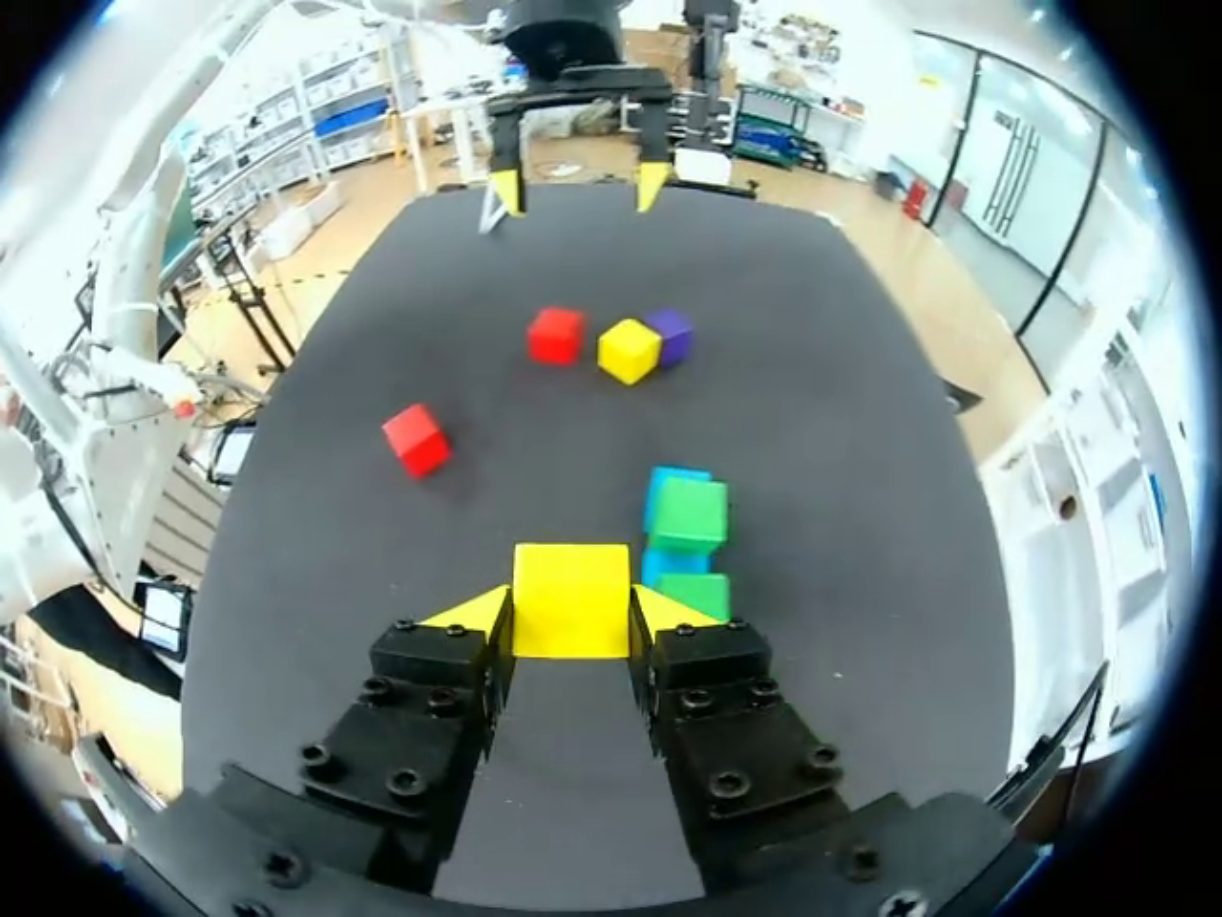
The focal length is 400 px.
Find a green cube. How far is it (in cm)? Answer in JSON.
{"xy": [697, 591], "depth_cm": 15.7}
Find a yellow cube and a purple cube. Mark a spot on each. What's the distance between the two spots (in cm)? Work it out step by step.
Yellow cube: at (631, 348), depth ~ 27.3 cm
Purple cube: at (669, 323), depth ~ 28.7 cm
Offset across the image ~ 3.9 cm
Depth offset = 28.7 - 27.3 = 1.4 cm
Total distance = sqrt(offset across the image**2 + depth offset**2) = sqrt(3.9**2 + 1.4**2) = 4.1 cm
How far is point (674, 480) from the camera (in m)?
0.186
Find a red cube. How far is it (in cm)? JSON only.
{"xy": [413, 434], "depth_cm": 23.6}
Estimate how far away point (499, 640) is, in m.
0.082
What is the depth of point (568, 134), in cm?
305.7
